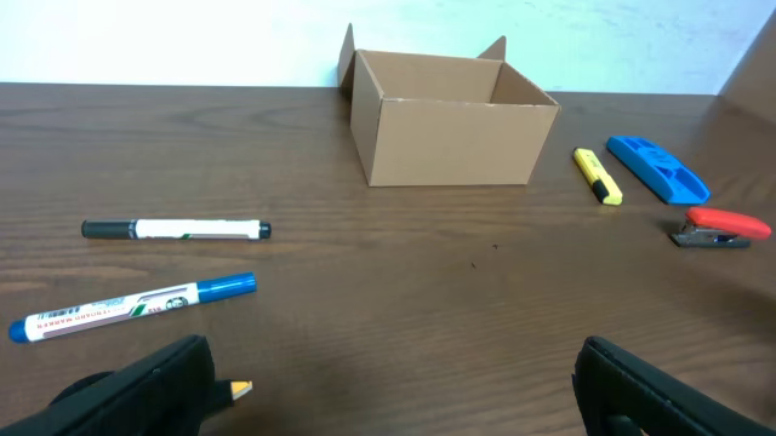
Distance from the end of the fingers to the blue marker at pixel (x=55, y=322), please. [mm] Just the number. Answer: 250
Based on this wrist cam shot, is the black cap at pixel (x=95, y=229) left of where the TCP is now? Answer: Yes
How much farther forward along the gripper's pointing direction is the black cap at pixel (x=95, y=229) than the fingertips (mm)? Just the number. Answer: 196
Is the yellow highlighter at pixel (x=608, y=193) found on the right side of the jaws from the camera's view? Answer: Yes
Side offset from my fingertips to the box at pixel (x=454, y=116) (mm)? Just the number. Use signs: + is right. Answer: +60
How much reach is still needed along the approach axis to get level with the box at pixel (x=454, y=116) (mm)? Just the number. Answer: 311
